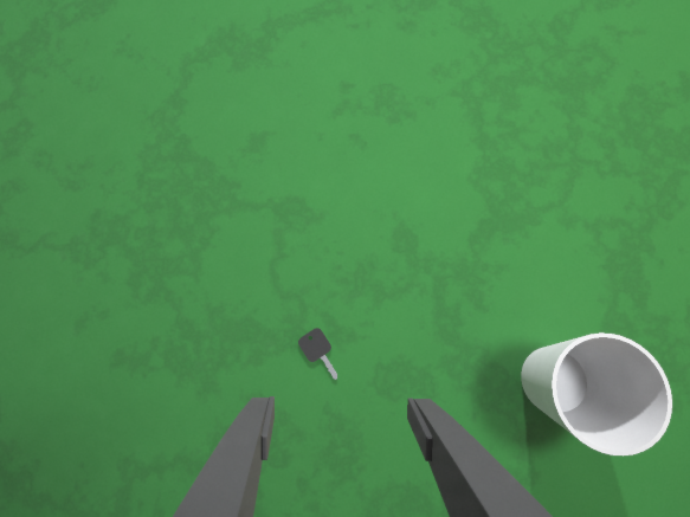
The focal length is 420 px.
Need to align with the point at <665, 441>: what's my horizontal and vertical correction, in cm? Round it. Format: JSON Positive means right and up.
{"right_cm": 31, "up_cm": -15}
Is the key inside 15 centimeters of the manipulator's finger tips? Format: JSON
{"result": false}
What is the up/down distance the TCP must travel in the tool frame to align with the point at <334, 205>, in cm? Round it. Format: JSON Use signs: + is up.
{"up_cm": 6}
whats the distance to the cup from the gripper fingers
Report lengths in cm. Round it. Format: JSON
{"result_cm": 35}
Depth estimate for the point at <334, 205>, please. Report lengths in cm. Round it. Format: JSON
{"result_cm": 44}
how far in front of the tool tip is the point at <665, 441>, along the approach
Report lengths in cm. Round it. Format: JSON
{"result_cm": 23}
